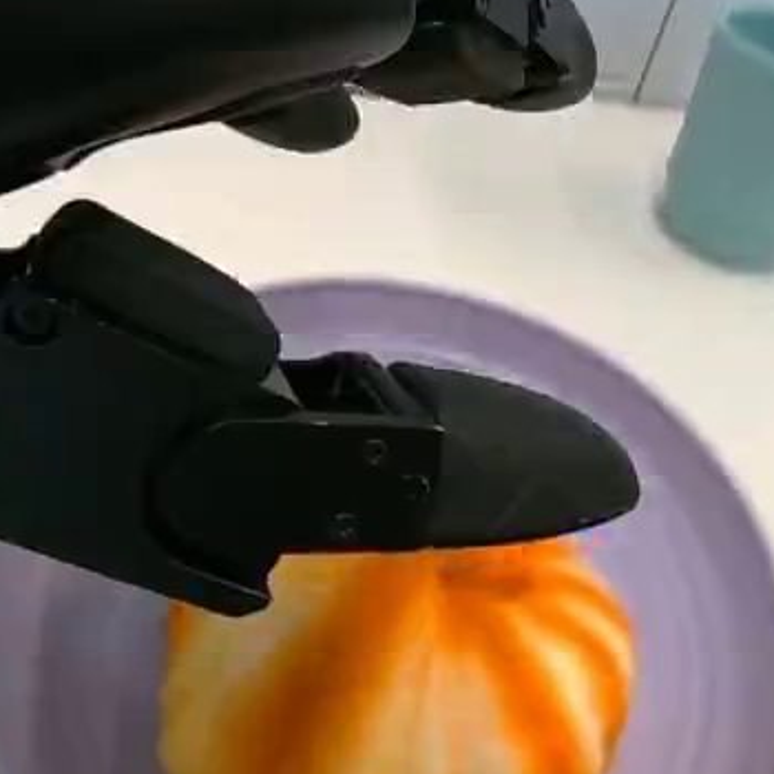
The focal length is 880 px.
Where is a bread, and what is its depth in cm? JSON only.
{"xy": [416, 688], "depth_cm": 16.4}
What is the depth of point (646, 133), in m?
0.479
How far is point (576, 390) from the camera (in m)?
0.281
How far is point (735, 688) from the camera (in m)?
0.211
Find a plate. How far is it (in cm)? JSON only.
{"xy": [719, 551], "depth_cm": 23.9}
